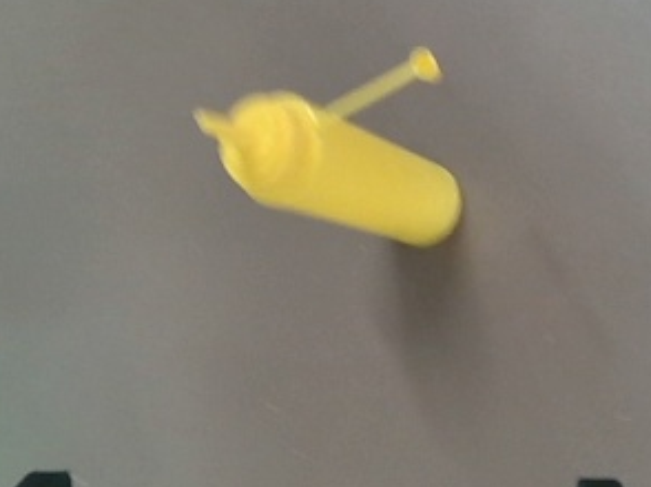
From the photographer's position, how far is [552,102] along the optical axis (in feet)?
1.47

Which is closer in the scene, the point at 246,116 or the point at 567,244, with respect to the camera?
the point at 246,116

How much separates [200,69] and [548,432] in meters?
0.34

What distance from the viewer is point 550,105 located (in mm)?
448

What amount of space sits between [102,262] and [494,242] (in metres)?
0.30

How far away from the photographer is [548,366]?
429 mm

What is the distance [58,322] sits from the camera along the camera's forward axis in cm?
64.7

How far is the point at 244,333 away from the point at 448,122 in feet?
0.60

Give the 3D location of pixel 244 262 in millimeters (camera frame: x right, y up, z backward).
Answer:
(-50, -11, -553)

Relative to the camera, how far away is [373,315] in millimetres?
493

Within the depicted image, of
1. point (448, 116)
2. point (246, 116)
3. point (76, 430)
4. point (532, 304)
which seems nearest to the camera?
point (246, 116)

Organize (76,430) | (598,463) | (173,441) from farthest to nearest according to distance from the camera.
(76,430)
(173,441)
(598,463)

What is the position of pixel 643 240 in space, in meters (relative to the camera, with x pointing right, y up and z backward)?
(0.156, 0.002, -0.410)

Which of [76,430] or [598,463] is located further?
[76,430]

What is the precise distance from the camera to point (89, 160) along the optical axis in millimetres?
654

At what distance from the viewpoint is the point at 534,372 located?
433mm

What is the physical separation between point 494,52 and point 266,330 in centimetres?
21.7

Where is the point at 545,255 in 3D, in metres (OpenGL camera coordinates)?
(0.114, -0.006, -0.437)

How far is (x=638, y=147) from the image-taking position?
41.7cm

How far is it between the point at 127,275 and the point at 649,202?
36.2cm

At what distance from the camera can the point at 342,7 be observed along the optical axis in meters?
0.54

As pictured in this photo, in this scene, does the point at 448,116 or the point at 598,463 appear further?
the point at 448,116

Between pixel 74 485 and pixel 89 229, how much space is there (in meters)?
0.18
